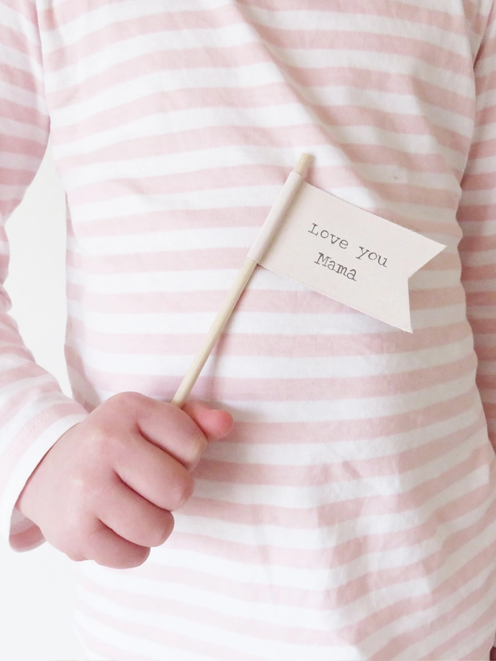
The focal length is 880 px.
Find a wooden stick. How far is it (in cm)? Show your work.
Pixel: (228, 305)
Endpoints: (176, 404), (307, 154)
Span in pixels = √((307 − 176)² + (404 − 154)²) = 282 px
Actual span ≈ 10.9 cm
Depth = focal length × actual span ÷ span in pixels = 880 × 10.9 ÷ 282 = 34.0 cm
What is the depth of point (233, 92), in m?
0.358
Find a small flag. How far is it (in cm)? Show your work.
Pixel: (328, 260)
Endpoints: (181, 381), (443, 244)
Span in pixels = √((443 − 181)² + (381 − 244)²) = 296 px
Actual span ≈ 11.7 cm
Depth = focal length × actual span ÷ span in pixels = 880 × 11.7 ÷ 296 = 34.8 cm
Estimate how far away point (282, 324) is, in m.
0.350
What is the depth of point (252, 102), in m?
0.358
